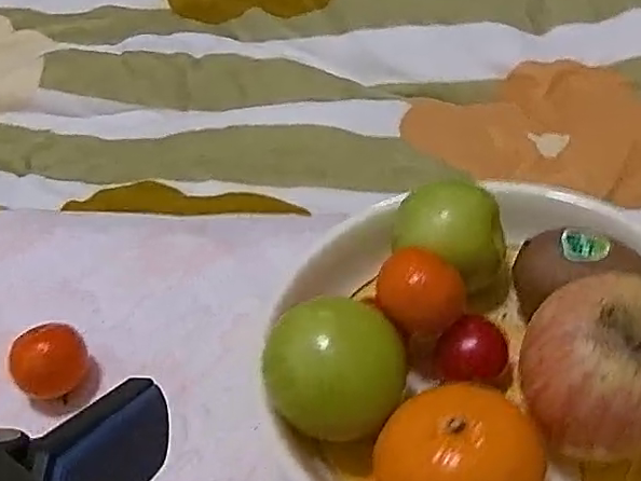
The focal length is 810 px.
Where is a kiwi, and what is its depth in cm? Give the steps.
Location: (553, 260)
Opposite edges: (513, 282), (629, 247)
Size in the image = sqrt((629 - 513)^2 + (282 - 247)^2) = 121 px
True size: about 5.4 cm
Depth = focal length * true size / size in the image = 810 * 5.4 / 121 = 36.1 cm
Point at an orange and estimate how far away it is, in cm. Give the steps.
Location: (457, 459)
Opposite edges: (373, 466), (545, 466)
Size in the image = 545 - 373 = 172 px
True size: about 6.0 cm
Depth = focal length * true size / size in the image = 810 * 6.0 / 172 = 28.3 cm
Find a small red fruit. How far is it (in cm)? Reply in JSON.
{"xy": [475, 348], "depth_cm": 32.6}
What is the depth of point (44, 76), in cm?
85.5
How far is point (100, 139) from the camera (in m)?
0.81
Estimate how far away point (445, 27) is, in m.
0.86
